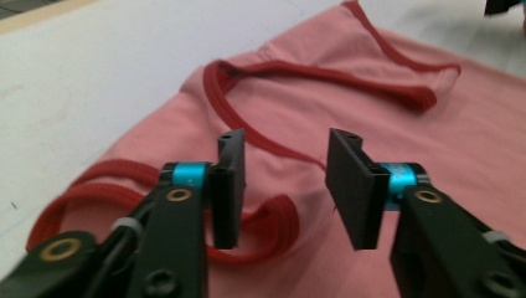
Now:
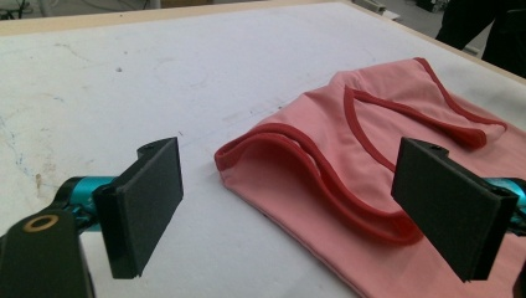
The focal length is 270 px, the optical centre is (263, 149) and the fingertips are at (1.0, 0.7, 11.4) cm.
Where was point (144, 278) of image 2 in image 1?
out of view
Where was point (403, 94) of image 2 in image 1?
[330, 55]
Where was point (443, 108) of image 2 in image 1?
[382, 62]
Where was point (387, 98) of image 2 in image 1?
[311, 63]
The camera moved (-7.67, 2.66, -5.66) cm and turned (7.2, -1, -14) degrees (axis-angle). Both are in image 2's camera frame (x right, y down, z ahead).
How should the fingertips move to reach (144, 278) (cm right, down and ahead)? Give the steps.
In image 1: out of view, so can't triangulate
Estimated depth: about 12.7 cm
Right of the camera = (x - centre x) * depth / focal length = (144 - 263) * 12.7 / 270 = -5.6 cm
Down from the camera = (y - centre y) * depth / focal length = (278 - 149) * 12.7 / 270 = 6.1 cm
From the fingertips = (right, down, depth) - fingertips = (-5.6, 6.1, 12.7) - (1.0, 0.7, 11.4) = (-6.6, 5.4, 1.3) cm
If I closed now, would that point be between the fingertips? no
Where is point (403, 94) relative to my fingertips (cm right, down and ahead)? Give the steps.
In image 1: (330, 55)
Lens distortion: small
With the camera's turn undone = (330, 55) rotated by (-7.2, 1, 14) degrees = (349, 110)
Disparity in x = 349 - 403 = -54 px
Pixels from centre = 349 - 263 = 86 px
Depth = (focal length * move right - pixels from centre * move ahead) / disparity = (270 * (-7.67) - 86 * (-5.66)) / (-54) = (-2070.9 - (-486.76)) / (-54) = -1584.14 / (-54) = 29.3 cm
Right of the camera: about 15.4 cm
Down from the camera: about -5.9 cm
From the fingertips = (right, down, depth) - fingertips = (15.4, -5.9, 29.3) - (1.0, 0.7, 11.4) = (14.4, -6.6, 17.9) cm
If I closed now, would that point be between the fingertips? no
